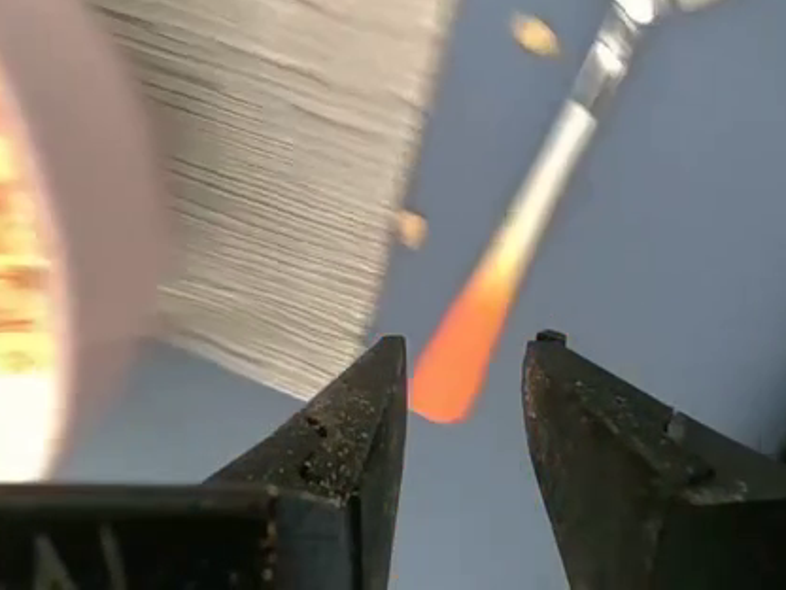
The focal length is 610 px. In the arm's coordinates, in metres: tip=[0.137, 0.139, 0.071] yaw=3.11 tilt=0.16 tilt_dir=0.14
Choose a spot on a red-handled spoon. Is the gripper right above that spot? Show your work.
Red-handled spoon: pixel (552, 193)
Going straight down, the gripper lands at: (478, 221)
Gap right in the picture: about 0.020 m
Gap up in the picture: about 0.010 m
Picture right, in the arm's axes = (cos(yaw), sin(yaw)) = (cos(3.11), sin(3.11)) = (-1.000, 0.032)
Picture up, in the arm's axes = (-sin(yaw), cos(yaw)) = (-0.032, -1.000)
Move = gap right * picture right + gap up * picture up = 0.020 * (-1.000, 0.032) + 0.010 * (-0.032, -1.000) = (-0.020, -0.009) m
Goal = tip + move = (0.137, 0.139) + (-0.020, -0.009) = (0.117, 0.130) m
Length of the move = sqrt((-0.020)^2 + (-0.009)^2) = 0.022 m
Lined up (within 0.02 m)? 0.022 >= 0.02, so no
